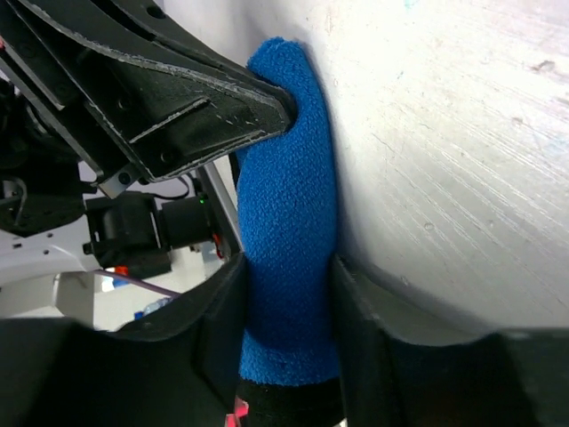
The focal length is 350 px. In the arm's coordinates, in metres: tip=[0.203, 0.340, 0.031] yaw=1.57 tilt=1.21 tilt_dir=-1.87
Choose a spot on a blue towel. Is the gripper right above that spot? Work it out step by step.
Blue towel: at (287, 178)
Spot straight below the gripper: (340, 247)
Error right in the image ≈ -0.006 m
Error up in the image ≈ 0.036 m
Image right, in the arm's axes = (cos(yaw), sin(yaw)) = (cos(1.57), sin(1.57)) = (0.001, 1.000)
Image up, in the arm's axes = (-sin(yaw), cos(yaw)) = (-1.000, 0.001)
Move = error right × image right + error up × image up = -0.006 × (0.001, 1.000) + 0.036 × (-1.000, 0.001) = (-0.036, -0.006) m
Target = tip + move = (0.203, 0.340) + (-0.036, -0.006) = (0.167, 0.334) m
Distance to move = √((-0.036)² + (-0.006)²) = 0.036 m
Lined up (within 0.02 m)? 0.036 ≥ 0.02, so no
